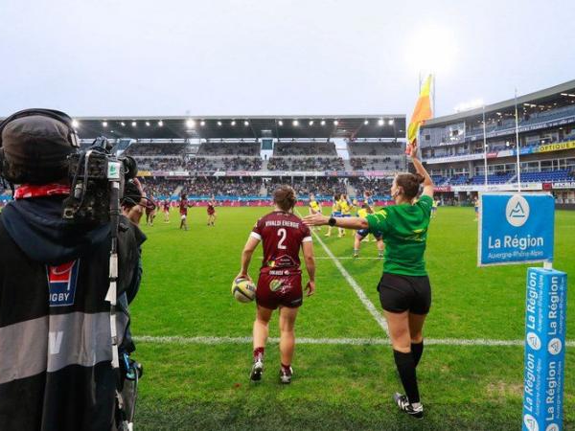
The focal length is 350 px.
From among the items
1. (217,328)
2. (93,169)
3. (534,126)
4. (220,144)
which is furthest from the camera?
(220,144)

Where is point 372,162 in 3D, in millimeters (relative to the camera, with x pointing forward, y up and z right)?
(66247, 10053, 15954)

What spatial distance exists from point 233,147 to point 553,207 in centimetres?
6763

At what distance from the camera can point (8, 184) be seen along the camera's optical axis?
1.59 m

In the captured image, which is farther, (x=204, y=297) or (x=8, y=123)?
(x=204, y=297)

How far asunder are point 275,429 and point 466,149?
65.7 metres

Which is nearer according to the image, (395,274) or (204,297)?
(395,274)

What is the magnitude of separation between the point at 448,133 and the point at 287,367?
219 ft

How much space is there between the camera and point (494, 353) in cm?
453

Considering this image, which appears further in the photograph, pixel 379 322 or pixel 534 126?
pixel 534 126

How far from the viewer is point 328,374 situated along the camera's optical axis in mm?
3949

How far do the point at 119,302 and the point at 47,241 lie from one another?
1.44ft

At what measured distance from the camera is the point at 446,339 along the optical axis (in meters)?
4.96

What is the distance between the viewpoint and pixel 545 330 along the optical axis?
93.8 inches

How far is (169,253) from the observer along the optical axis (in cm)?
1172

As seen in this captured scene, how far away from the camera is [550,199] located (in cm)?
273

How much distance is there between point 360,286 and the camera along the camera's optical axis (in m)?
7.80

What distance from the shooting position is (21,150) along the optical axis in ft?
4.32

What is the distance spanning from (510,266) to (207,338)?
347 inches

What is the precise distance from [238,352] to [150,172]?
2482 inches

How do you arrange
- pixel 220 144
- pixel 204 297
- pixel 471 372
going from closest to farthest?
pixel 471 372 → pixel 204 297 → pixel 220 144

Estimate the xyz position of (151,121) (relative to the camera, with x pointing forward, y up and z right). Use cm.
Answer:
(5336, 1474, -2121)

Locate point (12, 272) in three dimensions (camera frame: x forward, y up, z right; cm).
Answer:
(125, -21, -102)
